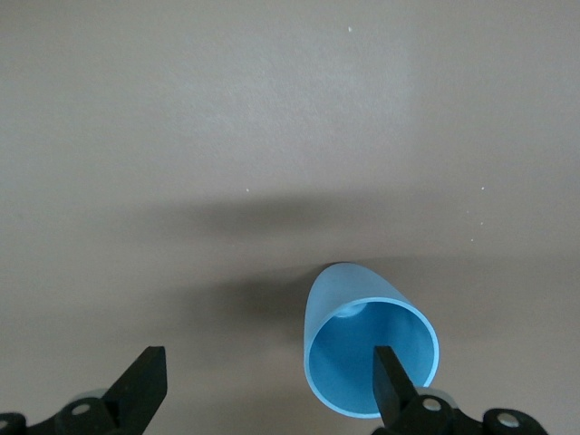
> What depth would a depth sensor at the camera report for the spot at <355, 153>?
27.3cm
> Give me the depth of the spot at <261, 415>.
32.1cm
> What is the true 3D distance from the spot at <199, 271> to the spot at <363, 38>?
21.9cm
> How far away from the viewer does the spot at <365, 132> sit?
26.9cm
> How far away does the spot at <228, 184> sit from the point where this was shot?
27.5cm
